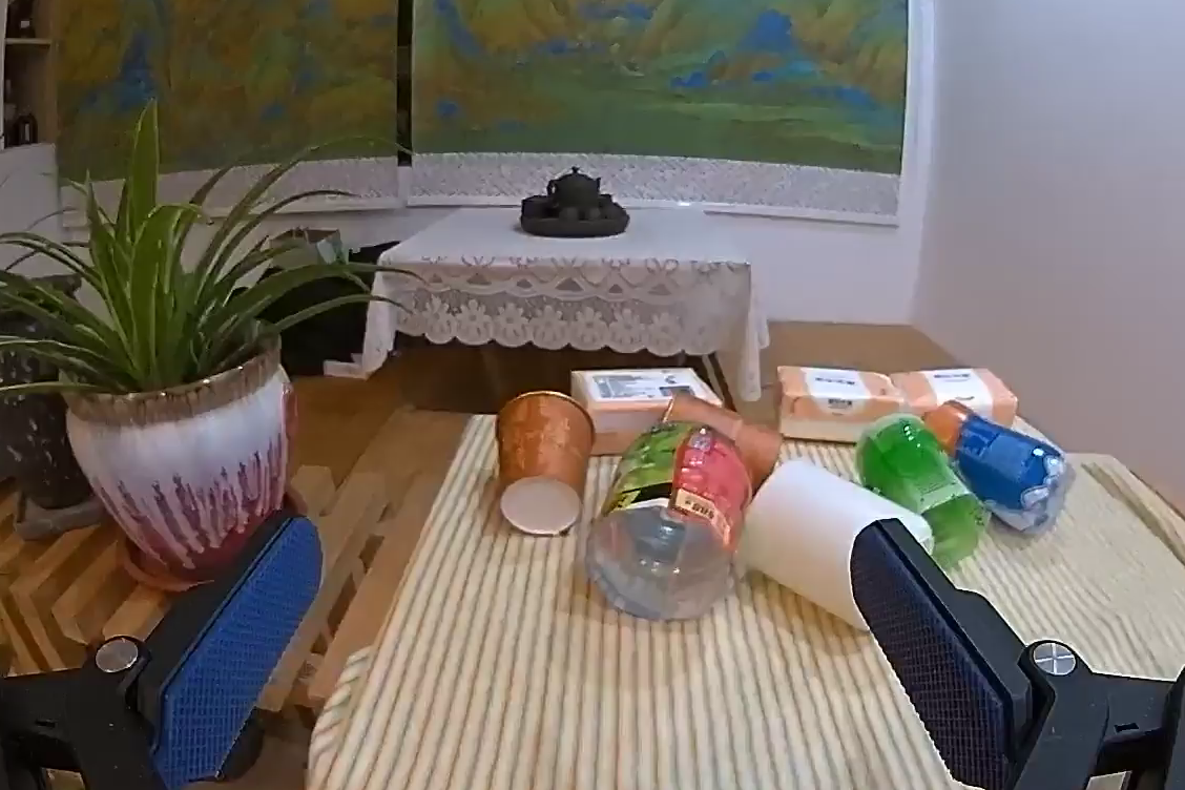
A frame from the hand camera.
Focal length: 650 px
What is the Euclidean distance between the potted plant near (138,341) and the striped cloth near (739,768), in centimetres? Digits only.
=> 37.9
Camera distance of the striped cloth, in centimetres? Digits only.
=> 23.8
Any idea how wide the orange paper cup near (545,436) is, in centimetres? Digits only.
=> 5.8
